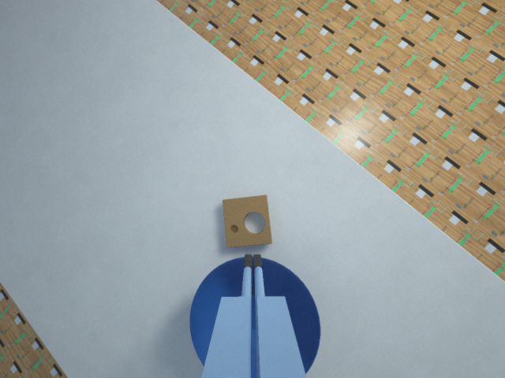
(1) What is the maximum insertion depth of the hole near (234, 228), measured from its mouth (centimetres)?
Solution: 0.5 centimetres
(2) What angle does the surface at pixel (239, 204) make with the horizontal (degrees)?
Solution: 0°
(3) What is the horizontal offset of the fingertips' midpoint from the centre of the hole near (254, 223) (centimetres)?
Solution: 3.2 centimetres
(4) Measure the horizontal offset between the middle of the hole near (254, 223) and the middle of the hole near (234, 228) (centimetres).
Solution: 3.3 centimetres
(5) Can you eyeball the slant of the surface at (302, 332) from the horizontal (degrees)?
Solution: 56°
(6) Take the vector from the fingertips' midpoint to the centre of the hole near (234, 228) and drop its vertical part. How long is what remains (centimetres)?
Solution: 4.8 centimetres
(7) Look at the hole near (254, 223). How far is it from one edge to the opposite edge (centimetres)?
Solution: 3.5 centimetres
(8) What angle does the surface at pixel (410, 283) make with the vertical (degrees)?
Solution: 90°
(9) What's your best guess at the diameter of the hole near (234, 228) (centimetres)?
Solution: 1.3 centimetres
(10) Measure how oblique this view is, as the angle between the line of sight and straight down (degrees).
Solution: 9°
